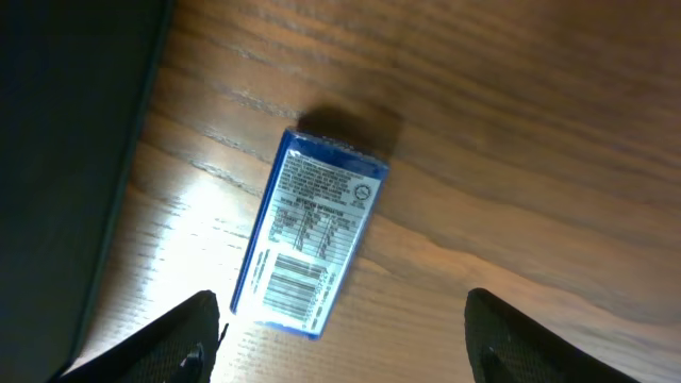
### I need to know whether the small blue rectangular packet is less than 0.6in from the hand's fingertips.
no

